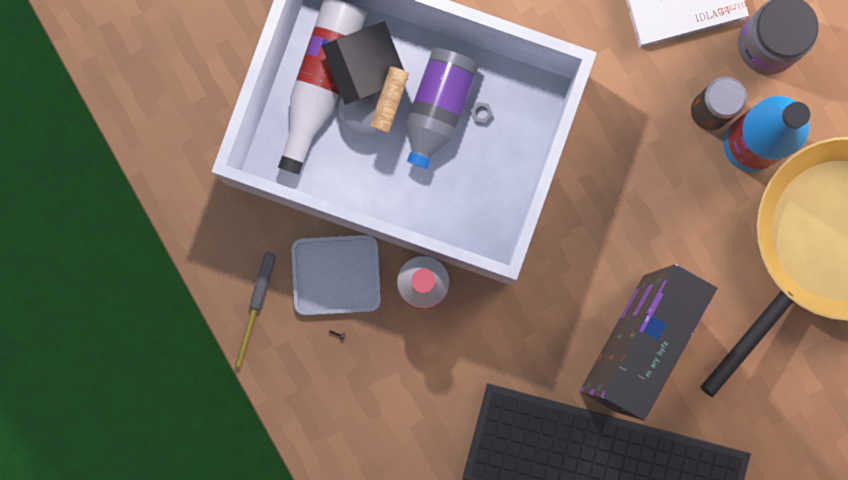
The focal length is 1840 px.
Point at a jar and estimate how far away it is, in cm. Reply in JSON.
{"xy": [778, 35], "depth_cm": 231.8}
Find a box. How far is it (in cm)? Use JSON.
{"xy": [648, 341], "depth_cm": 211.7}
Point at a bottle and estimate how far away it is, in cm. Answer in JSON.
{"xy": [317, 81], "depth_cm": 238.6}
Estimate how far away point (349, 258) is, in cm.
243.3
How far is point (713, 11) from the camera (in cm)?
242.9
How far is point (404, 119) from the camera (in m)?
2.44
